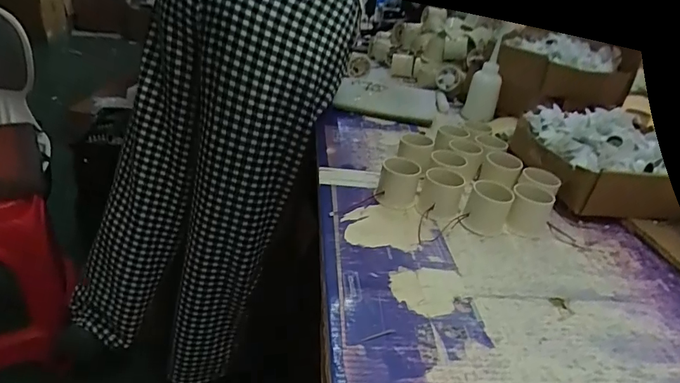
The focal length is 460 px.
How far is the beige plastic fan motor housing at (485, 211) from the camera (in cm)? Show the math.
Endpoints: (497, 182), (478, 234)
Physical span ~ 6.9 cm
Span in pixels = sqrt((497 - 478)**2 + (234 - 182)**2) = 55 px
Depth = focal length * physical span / span in pixels = 460 * 6.9 / 55 = 57.7 cm
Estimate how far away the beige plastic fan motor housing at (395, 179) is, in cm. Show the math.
Endpoints: (404, 157), (392, 208)
Physical span ~ 6.8 cm
Span in pixels = sqrt((404 - 392)**2 + (208 - 157)**2) = 52 px
Depth = focal length * physical span / span in pixels = 460 * 6.8 / 52 = 60.2 cm
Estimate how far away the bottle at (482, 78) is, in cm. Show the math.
Endpoints: (503, 33), (474, 121)
Physical span ~ 17.9 cm
Span in pixels = sqrt((503 - 474)**2 + (121 - 33)**2) = 93 px
Depth = focal length * physical span / span in pixels = 460 * 17.9 / 93 = 88.5 cm
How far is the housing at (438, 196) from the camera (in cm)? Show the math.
Endpoints: (448, 168), (434, 218)
Physical span ~ 6.6 cm
Span in pixels = sqrt((448 - 434)**2 + (218 - 168)**2) = 52 px
Depth = focal length * physical span / span in pixels = 460 * 6.6 / 52 = 58.4 cm
